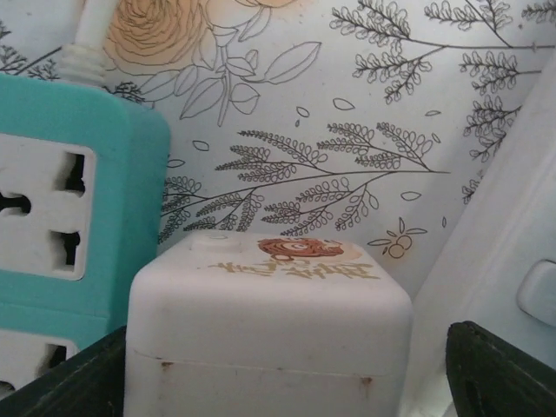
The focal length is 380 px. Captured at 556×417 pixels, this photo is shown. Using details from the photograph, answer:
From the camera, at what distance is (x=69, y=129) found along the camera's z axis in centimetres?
9.2

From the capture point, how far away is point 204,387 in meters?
0.07

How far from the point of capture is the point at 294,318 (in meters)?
0.07

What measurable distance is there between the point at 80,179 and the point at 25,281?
0.098 feet

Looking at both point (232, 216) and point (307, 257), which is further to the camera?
point (232, 216)

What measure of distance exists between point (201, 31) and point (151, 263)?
7.8 centimetres

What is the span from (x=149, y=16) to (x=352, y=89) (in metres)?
0.07

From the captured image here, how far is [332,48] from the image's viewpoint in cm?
11.8

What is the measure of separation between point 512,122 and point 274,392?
0.11 m

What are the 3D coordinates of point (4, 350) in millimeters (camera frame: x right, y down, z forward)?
(-71, 37, 99)

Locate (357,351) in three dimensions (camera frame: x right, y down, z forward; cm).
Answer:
(1.5, 2.7, 7.2)

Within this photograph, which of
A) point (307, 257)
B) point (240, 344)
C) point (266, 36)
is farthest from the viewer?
point (266, 36)

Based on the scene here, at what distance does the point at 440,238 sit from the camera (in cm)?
12.4

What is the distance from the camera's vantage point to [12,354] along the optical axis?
0.324 feet

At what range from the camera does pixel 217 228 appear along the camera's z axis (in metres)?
0.12

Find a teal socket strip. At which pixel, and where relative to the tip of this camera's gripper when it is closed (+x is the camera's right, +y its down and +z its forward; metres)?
[23,217], offset (-0.068, -0.032, -0.001)

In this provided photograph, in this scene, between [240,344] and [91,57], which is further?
[91,57]

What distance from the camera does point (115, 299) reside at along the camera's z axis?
0.10 m
